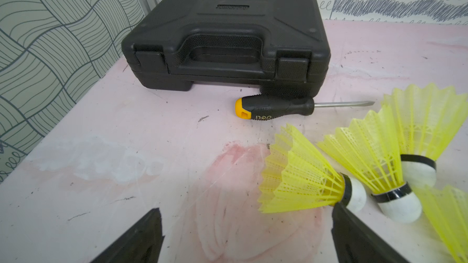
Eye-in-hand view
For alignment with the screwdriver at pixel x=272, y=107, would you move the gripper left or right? Right, that's it.
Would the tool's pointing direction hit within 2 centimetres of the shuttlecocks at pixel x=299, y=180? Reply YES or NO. NO
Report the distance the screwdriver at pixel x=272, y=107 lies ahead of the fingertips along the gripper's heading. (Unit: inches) About 4.4 inches along the axis.
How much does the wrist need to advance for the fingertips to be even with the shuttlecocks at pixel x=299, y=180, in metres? About 0.023 metres.
